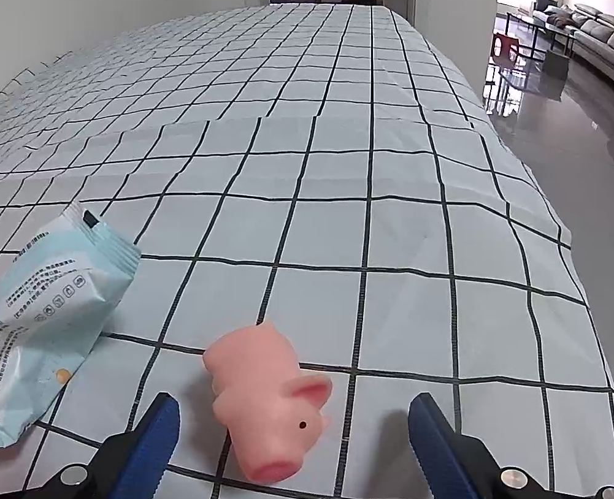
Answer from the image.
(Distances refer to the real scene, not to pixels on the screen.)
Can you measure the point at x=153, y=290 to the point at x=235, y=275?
~0.039 m
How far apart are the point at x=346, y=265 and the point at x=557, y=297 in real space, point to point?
~0.103 m
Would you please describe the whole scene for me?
A pink toy pig and a light blue packet with printed text lie on a white cloth with a black grid pattern. Two dark gripper fingertips are visible at the bottom edge. In the background at the upper right, there is a shiny floor with a red chair and a sofa with cushions.
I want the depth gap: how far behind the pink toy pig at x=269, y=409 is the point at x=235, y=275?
~0.072 m
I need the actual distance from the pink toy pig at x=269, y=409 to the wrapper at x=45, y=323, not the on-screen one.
~0.087 m
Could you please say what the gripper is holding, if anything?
Nothing; the gripper is open.
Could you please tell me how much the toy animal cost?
I'm sorry, but I can't tell the toy's price from a photo.
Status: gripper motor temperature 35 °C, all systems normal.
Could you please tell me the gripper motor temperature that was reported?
The reported gripper motor temperature is 35 °C.
